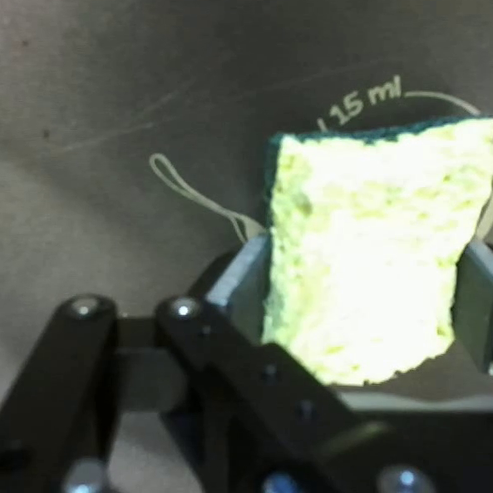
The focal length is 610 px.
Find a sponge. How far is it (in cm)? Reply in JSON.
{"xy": [380, 243], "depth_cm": 14.1}
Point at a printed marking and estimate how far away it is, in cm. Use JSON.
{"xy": [366, 101], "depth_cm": 14.7}
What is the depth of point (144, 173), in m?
0.150
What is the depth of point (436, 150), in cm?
13.5
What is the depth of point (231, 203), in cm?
15.7
